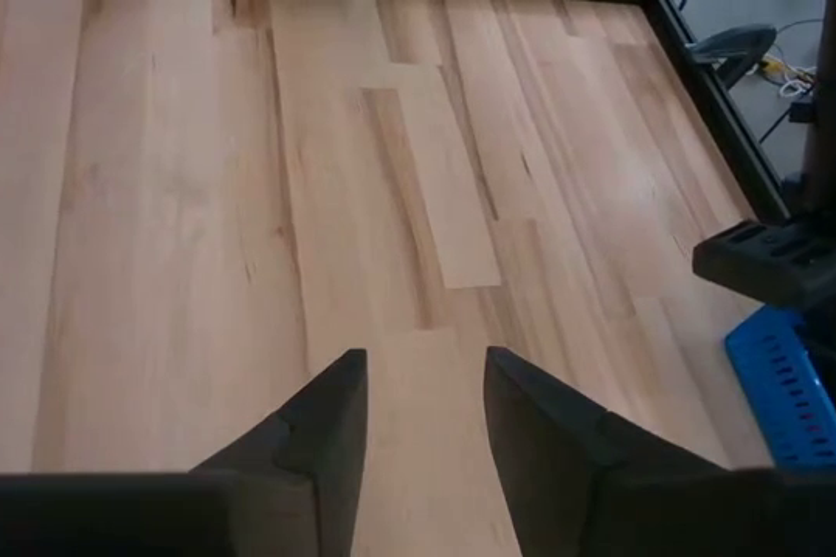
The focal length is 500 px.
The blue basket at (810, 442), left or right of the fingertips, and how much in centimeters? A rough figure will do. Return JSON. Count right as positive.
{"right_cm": 24}
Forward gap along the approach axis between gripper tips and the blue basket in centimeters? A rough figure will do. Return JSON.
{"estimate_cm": 15}
